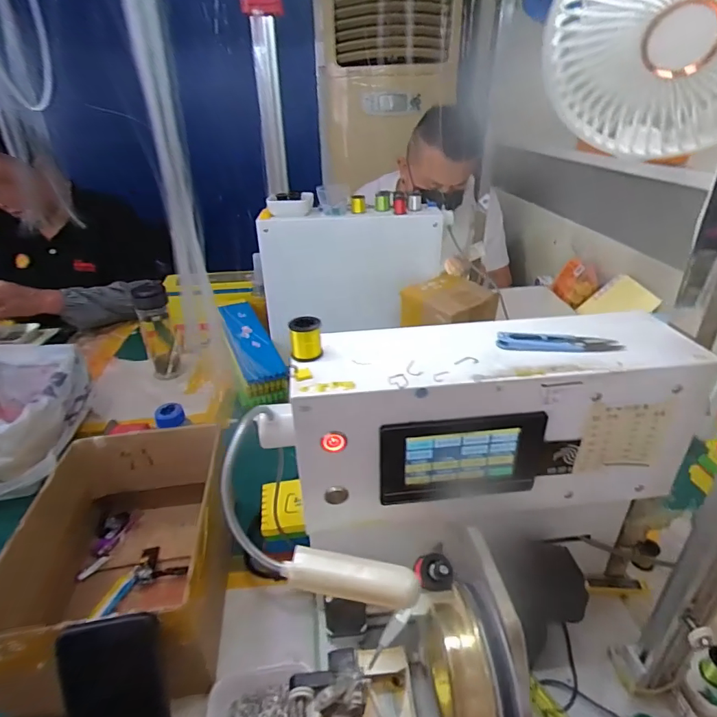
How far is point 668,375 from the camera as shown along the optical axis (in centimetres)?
36.4

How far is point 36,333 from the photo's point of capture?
1598 millimetres

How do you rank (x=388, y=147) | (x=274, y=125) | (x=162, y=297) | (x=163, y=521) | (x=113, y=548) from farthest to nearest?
1. (x=388, y=147)
2. (x=162, y=297)
3. (x=274, y=125)
4. (x=163, y=521)
5. (x=113, y=548)

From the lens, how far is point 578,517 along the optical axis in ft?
1.655

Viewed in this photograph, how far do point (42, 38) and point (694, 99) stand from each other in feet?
3.552

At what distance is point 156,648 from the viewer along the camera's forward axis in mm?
401

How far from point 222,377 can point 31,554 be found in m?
0.568

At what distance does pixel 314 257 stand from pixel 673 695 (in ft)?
2.565

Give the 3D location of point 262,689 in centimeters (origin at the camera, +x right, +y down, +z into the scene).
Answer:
(-9.8, 33.6, 47.2)

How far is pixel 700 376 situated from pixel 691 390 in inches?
0.52

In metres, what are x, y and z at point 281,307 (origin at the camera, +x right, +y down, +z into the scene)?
(-0.160, -0.108, 0.943)

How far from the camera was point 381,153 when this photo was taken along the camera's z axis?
182.5cm

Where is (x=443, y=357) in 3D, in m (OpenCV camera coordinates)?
(0.070, -0.002, 0.374)

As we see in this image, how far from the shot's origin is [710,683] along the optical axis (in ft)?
1.522

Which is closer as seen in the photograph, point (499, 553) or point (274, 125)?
point (499, 553)

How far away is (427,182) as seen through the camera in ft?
3.801

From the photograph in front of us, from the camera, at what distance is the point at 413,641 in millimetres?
471

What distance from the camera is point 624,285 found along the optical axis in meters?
0.945

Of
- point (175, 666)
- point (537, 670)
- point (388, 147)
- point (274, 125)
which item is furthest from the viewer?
point (388, 147)

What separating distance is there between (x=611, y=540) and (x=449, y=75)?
174.2 centimetres

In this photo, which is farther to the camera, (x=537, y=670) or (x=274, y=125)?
(x=274, y=125)

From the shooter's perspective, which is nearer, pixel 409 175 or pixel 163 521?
pixel 163 521

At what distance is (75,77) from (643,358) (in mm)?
1157
